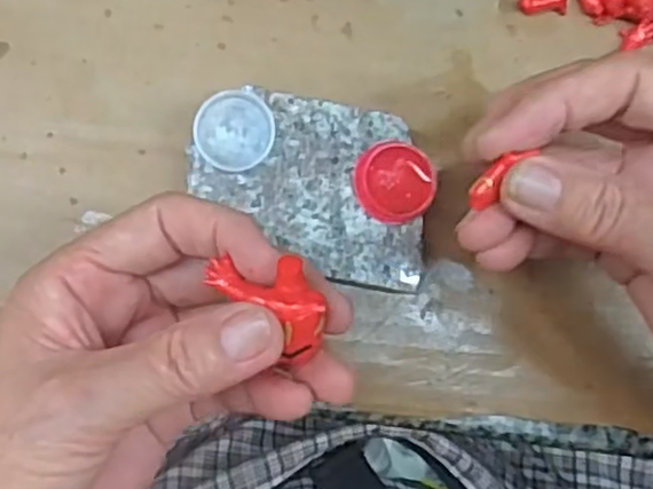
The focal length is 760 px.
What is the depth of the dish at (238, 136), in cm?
25.9
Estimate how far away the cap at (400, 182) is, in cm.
26.2
